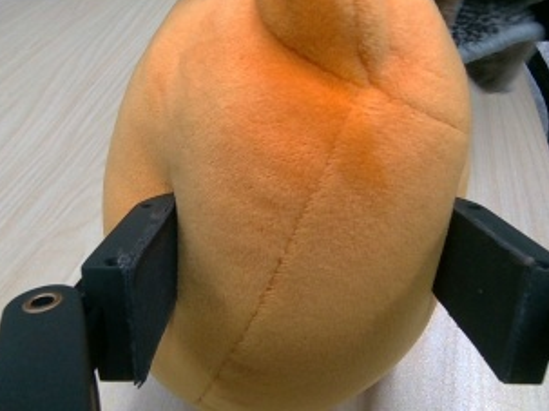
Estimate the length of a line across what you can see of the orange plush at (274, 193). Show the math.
Actual size ≈ 8.6 cm
Endpoints: (105, 193), (453, 193)
Size in pixels = 453 - 105 = 348 px
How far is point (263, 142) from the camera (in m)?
0.072
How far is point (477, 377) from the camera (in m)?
0.140
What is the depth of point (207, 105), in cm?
7.5
